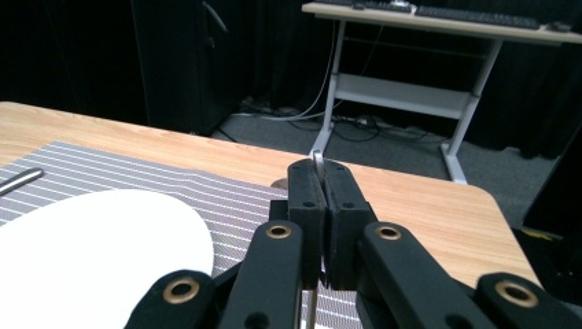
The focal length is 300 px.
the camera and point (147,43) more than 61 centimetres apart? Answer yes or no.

yes

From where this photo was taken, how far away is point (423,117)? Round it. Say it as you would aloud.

one hundred ninety centimetres

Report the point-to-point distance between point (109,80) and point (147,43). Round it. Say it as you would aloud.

twenty-six centimetres

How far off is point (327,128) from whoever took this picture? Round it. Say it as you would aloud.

one hundred seventy-six centimetres

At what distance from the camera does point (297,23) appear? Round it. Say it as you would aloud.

one hundred seventy-seven centimetres

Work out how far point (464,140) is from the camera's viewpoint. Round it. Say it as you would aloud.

one hundred eighty-four centimetres

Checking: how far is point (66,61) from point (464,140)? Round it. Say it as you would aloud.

two hundred twelve centimetres

